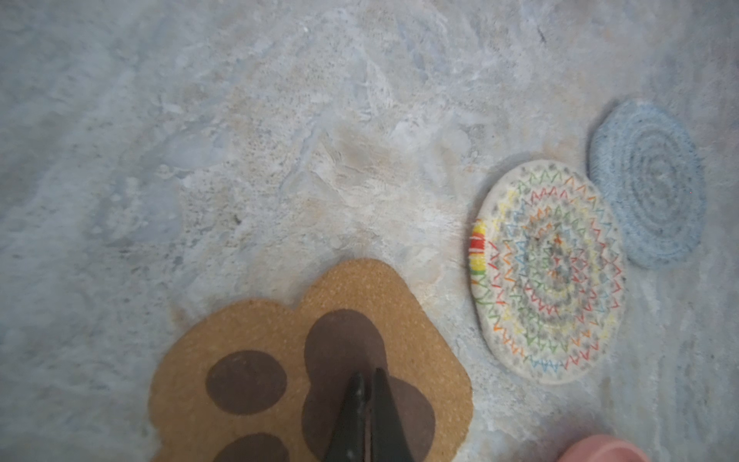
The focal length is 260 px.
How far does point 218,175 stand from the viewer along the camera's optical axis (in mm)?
92

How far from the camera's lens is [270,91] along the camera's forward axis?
0.099 meters

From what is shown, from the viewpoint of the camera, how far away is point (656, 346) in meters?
0.156

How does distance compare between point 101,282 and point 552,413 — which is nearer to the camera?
point 101,282

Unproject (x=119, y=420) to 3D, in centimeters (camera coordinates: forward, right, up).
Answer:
(7.9, -7.5, -5.3)

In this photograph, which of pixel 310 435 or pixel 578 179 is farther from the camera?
pixel 578 179

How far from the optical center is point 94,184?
0.081 metres

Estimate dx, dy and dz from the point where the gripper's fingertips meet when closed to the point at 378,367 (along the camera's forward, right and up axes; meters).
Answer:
(0.004, 0.005, 0.003)

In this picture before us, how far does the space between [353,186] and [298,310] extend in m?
0.050

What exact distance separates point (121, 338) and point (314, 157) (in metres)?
0.084

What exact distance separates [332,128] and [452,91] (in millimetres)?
63

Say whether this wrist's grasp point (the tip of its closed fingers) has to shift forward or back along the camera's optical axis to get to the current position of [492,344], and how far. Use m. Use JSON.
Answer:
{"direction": "forward", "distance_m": 0.020}

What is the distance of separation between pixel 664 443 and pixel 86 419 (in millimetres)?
277

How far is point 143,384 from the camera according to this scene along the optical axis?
0.081 m

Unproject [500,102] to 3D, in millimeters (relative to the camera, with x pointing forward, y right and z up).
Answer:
(133, 70, 64)

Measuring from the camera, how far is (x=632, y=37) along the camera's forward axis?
17.0 cm

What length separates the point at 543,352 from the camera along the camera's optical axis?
12.2 centimetres

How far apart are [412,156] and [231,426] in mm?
116

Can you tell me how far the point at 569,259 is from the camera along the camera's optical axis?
0.131 metres

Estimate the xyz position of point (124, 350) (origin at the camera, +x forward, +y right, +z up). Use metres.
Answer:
(0.081, -0.075, -0.034)

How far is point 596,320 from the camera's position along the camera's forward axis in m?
0.134

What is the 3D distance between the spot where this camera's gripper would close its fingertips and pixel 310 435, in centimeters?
2.5

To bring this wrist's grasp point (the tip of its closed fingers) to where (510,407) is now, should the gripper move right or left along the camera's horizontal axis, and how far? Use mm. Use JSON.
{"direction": "right", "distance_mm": 69}

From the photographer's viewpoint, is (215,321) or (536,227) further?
(536,227)

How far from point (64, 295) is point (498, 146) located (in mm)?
176

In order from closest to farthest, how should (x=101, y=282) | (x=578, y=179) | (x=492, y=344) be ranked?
(x=101, y=282) → (x=492, y=344) → (x=578, y=179)

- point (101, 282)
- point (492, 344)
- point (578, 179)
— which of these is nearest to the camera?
point (101, 282)
